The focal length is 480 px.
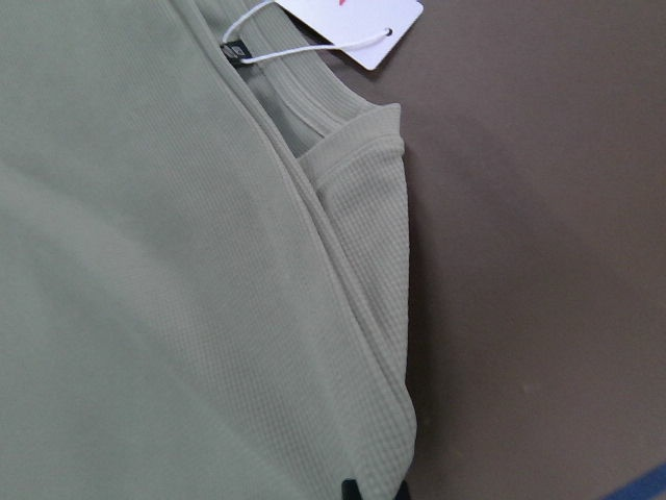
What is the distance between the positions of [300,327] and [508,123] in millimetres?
135

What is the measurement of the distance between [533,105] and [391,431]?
161 mm

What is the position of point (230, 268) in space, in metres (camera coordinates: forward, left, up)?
(0.238, 0.051, -0.010)

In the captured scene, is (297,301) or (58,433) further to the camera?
(58,433)

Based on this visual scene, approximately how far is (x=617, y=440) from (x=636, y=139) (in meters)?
0.134

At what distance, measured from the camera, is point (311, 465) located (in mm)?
183

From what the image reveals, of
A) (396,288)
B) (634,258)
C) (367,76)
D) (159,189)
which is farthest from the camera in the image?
(159,189)

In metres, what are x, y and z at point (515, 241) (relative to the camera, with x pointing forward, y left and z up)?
(0.223, -0.084, 0.003)

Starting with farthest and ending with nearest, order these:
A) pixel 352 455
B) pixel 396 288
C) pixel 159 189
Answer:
pixel 159 189 > pixel 396 288 > pixel 352 455

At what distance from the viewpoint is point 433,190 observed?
0.764 ft

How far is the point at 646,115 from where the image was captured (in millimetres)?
212

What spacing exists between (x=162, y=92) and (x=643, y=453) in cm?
30.0

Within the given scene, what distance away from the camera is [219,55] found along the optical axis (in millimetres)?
266

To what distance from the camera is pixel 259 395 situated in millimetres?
211

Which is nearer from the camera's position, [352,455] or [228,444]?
[352,455]

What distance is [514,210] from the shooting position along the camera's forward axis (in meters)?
0.223

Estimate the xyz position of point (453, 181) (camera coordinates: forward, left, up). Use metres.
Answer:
(0.231, -0.057, 0.032)

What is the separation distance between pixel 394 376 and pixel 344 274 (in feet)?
0.161

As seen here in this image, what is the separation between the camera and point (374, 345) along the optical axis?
0.568 feet

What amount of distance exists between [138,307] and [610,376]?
230 millimetres

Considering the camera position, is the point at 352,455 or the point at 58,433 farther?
the point at 58,433

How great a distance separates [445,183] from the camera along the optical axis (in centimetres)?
23.1

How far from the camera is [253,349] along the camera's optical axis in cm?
21.9
